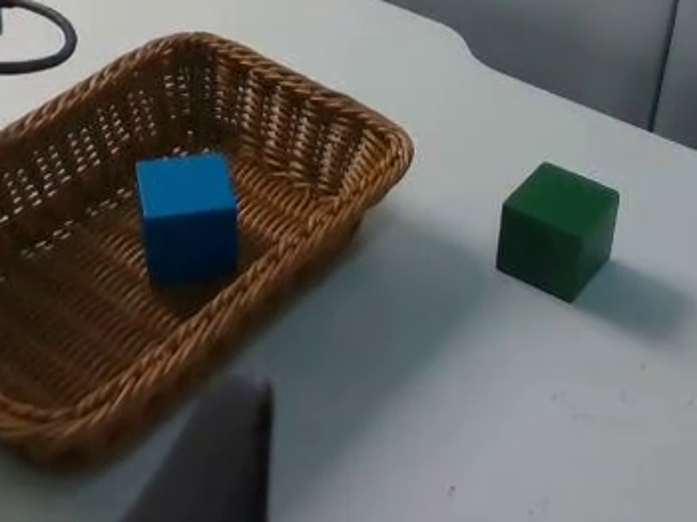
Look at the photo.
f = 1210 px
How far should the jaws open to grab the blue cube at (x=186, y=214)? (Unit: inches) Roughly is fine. roughly 2 inches
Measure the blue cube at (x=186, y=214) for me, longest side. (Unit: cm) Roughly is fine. roughly 7 centimetres
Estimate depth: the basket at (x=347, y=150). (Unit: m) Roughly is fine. roughly 0.73 metres
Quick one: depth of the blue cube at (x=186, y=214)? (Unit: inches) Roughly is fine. roughly 26 inches
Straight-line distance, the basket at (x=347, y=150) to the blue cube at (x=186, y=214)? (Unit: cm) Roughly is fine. roughly 12 centimetres
